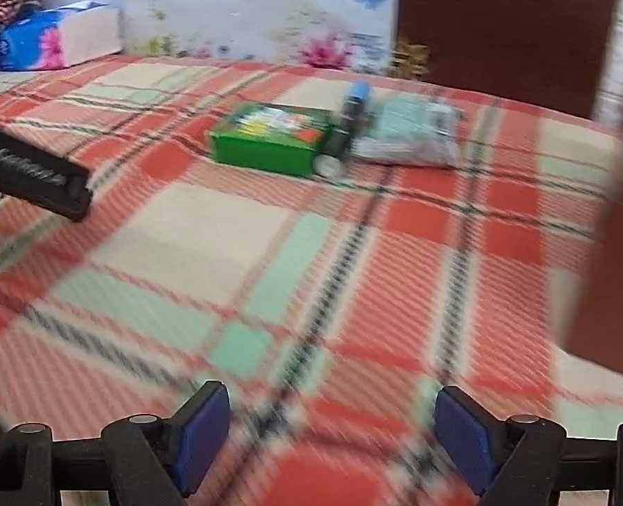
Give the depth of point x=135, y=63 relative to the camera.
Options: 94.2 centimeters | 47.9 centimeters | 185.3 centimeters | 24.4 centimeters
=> 47.9 centimeters
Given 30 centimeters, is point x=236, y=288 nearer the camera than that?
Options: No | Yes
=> Yes
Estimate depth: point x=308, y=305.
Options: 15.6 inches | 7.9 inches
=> 7.9 inches
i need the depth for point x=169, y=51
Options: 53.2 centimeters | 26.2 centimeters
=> 53.2 centimeters
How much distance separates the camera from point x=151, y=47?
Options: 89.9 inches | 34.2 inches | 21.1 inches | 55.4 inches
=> 21.1 inches
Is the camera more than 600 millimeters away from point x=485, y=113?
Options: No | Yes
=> No
